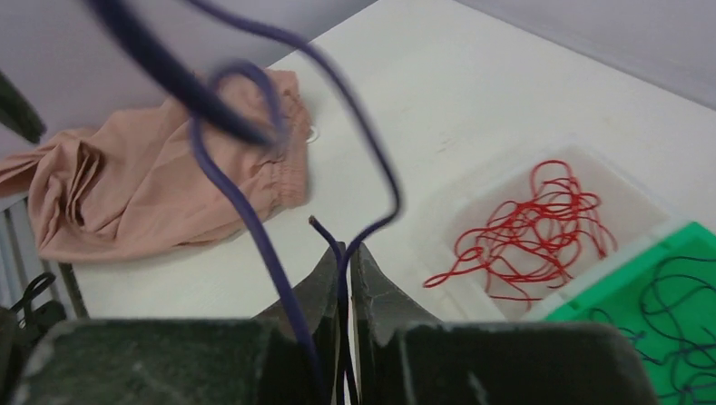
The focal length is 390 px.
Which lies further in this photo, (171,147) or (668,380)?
(171,147)

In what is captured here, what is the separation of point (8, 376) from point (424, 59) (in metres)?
0.602

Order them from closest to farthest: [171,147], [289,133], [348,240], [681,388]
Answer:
[681,388]
[348,240]
[171,147]
[289,133]

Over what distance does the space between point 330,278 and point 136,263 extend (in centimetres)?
45.0

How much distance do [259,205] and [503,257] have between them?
0.272m

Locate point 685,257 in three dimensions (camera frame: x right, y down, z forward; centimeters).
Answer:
(25.4, 4.3, 30.6)

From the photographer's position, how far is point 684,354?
321 mm

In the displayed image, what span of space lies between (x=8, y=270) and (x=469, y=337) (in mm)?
655

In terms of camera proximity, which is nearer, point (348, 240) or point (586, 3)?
point (348, 240)

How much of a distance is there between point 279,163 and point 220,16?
0.932 ft

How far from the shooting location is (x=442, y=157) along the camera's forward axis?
0.484 meters

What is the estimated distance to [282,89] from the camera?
0.510 meters

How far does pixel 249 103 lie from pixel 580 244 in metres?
0.397

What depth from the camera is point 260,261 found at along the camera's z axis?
442 mm

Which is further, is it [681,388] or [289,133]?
[289,133]

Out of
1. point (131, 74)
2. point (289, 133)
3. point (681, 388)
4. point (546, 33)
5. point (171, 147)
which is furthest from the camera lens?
point (546, 33)

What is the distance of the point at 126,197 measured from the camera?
1.567 feet

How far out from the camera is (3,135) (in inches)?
19.81

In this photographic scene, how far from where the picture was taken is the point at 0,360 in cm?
30.6

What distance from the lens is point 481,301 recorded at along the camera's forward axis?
1.099 feet

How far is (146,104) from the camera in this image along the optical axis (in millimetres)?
596

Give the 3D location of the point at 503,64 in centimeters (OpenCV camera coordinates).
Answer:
(20.7, -19.6, 56.3)

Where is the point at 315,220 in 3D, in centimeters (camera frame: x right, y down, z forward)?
(-4.7, 2.0, 43.5)
